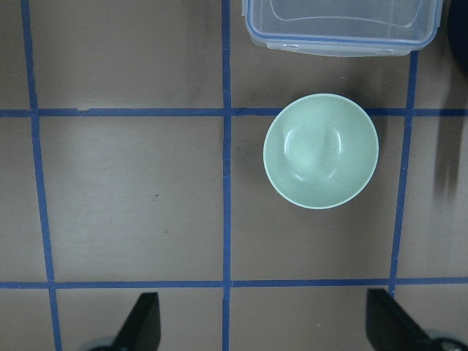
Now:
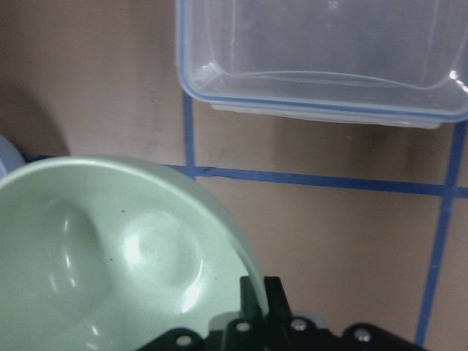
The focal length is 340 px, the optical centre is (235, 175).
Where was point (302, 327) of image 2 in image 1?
on the gripper
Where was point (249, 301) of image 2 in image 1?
on the gripper
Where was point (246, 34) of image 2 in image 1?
out of view
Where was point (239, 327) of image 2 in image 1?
on the gripper
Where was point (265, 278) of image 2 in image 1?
on the gripper
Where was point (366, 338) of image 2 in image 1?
on the gripper
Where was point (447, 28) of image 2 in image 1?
out of view
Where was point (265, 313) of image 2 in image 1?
on the gripper
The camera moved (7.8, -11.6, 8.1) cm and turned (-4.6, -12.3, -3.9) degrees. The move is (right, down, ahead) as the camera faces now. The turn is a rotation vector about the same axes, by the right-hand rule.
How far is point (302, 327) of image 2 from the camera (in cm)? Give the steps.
Match in image 1: it moves with the camera, so can't triangulate
Depth ≈ 11.1 cm
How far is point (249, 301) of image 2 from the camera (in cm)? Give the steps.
Match in image 1: it moves with the camera, so can't triangulate
Depth ≈ 13.3 cm
